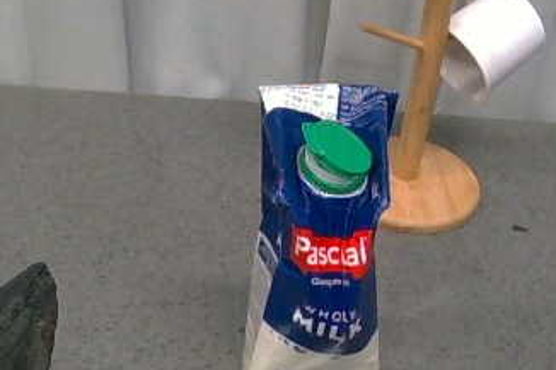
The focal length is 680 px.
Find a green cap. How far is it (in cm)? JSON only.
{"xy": [335, 159], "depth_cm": 28.6}
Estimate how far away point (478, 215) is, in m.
0.582
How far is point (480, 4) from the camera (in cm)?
53.1
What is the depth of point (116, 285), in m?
0.489
